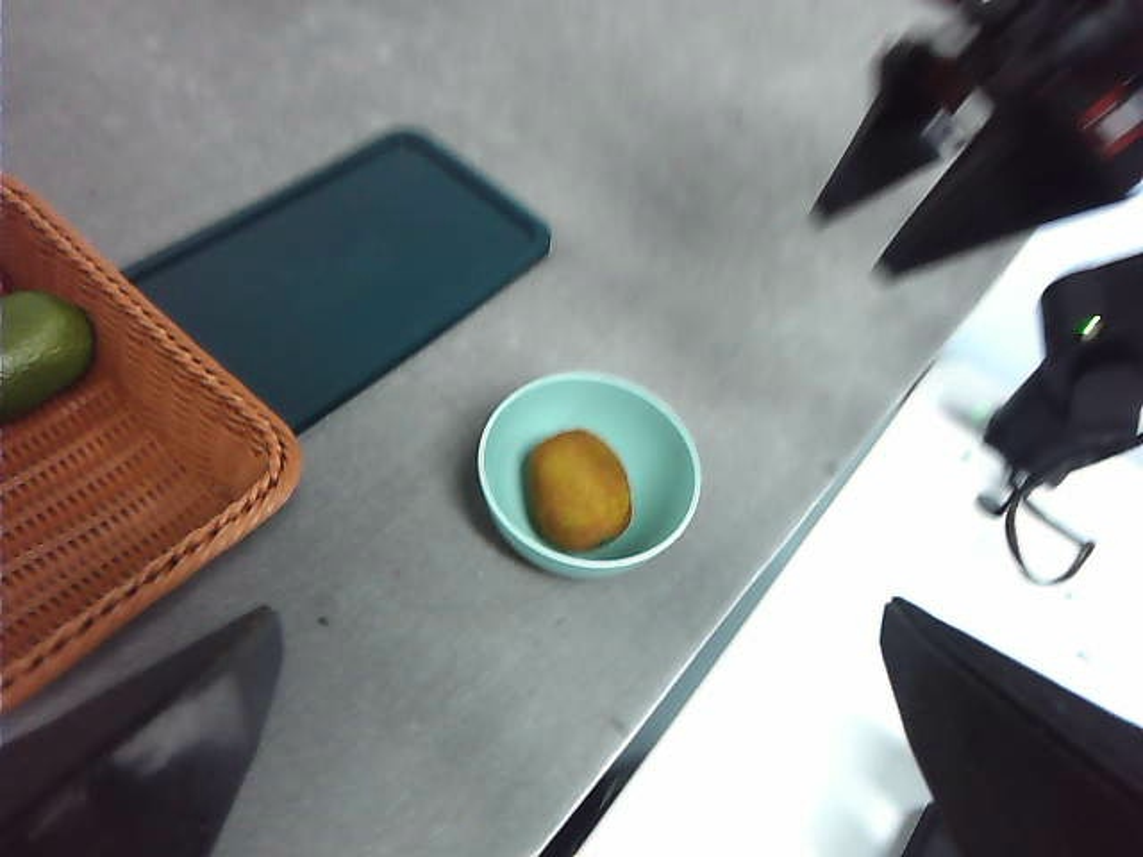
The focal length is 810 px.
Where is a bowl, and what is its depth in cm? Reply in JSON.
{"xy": [665, 440], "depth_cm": 46.7}
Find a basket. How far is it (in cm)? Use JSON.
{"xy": [125, 482], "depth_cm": 42.3}
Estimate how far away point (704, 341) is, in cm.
57.2
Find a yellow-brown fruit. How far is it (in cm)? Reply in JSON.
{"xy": [577, 486], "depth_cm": 44.2}
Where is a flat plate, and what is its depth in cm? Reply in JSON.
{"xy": [340, 268], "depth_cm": 54.5}
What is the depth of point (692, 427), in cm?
52.8
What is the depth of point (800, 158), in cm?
71.1
